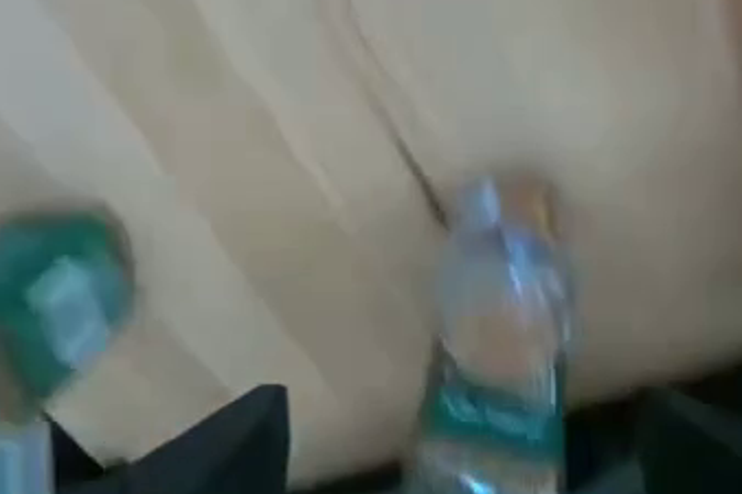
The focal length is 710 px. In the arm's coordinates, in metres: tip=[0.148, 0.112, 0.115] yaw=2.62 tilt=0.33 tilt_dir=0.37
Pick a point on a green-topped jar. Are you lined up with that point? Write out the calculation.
Green-topped jar: pixel (479, 455)
Spot straight below the gripper: (527, 113)
Gap right in the picture: about -0.001 m
Gap up in the picture: about -0.065 m
Picture right, in the arm's axes = (cos(yaw), sin(yaw)) = (cos(2.62), sin(2.62)) = (-0.867, 0.498)
Picture up, in the arm's axes = (-sin(yaw), cos(yaw)) = (-0.498, -0.867)
Move = gap right * picture right + gap up * picture up = -0.001 * (-0.867, 0.498) + (-0.065) * (-0.498, -0.867) = (0.033, 0.056) m
Goal = tip + move = (0.148, 0.112) + (0.033, 0.056) = (0.181, 0.168) m
Distance to move = sqrt(0.033^2 + 0.056^2) = 0.065 m
Lined up (within 0.02 m)? 0.065 >= 0.02, so no
